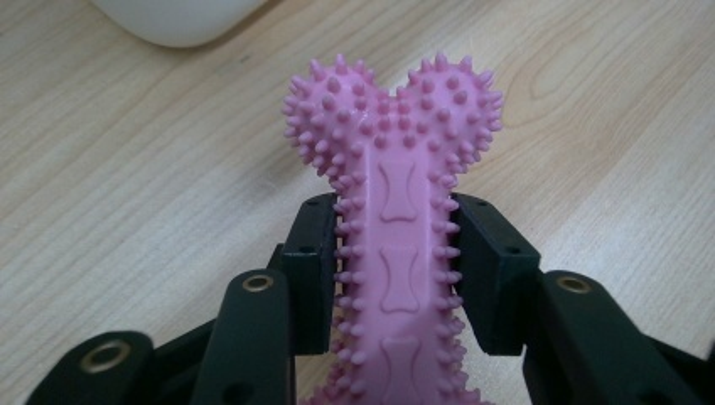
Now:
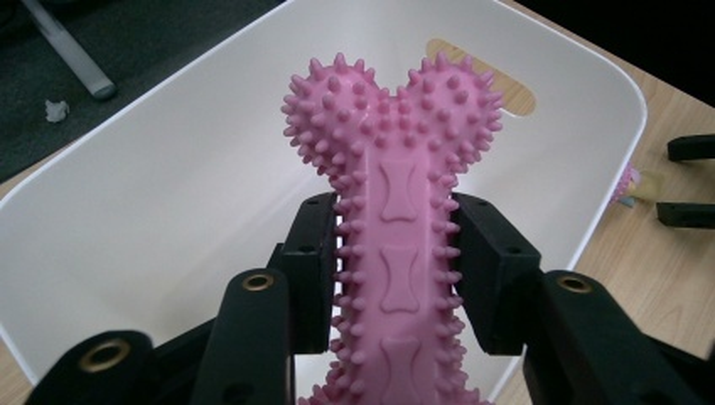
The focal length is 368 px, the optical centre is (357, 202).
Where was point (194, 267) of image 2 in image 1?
out of view
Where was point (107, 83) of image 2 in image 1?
out of view
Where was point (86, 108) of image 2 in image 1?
out of view
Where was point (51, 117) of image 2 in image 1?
out of view
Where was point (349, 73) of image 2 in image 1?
moved
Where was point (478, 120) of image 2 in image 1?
moved
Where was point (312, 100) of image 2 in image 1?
moved
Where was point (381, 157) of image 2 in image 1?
moved
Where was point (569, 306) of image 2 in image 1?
on the gripper
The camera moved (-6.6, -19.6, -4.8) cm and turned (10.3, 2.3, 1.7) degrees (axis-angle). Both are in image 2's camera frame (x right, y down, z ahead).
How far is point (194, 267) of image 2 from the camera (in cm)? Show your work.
In image 1: out of view, so can't triangulate
Depth ≈ 25.7 cm
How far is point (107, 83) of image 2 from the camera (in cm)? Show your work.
In image 1: out of view, so can't triangulate
Depth ≈ 117.3 cm
